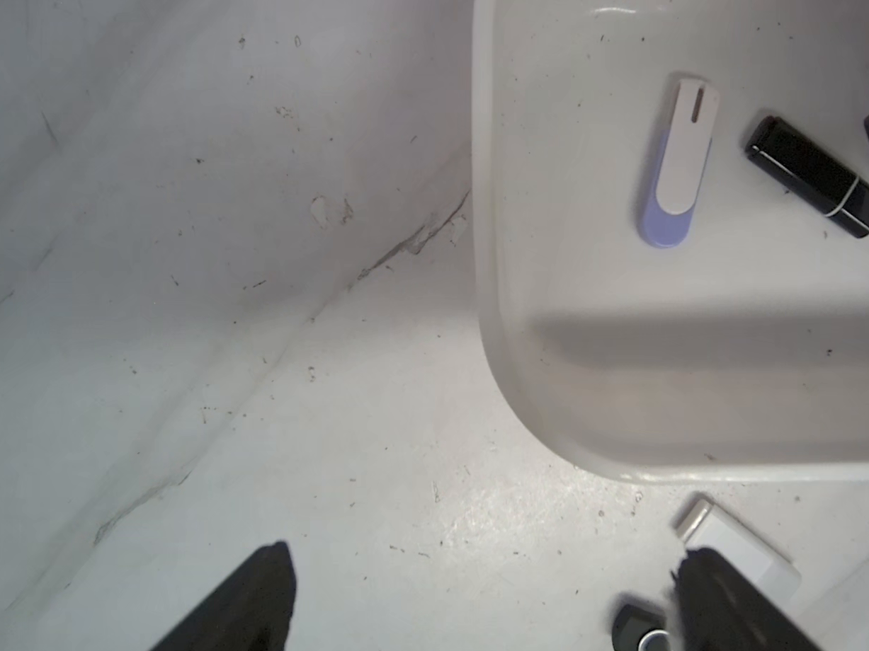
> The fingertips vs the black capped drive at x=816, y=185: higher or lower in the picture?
lower
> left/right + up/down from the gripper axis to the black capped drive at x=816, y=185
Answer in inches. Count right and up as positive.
(+4.8, +1.7)
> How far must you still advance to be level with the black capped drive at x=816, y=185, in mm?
118
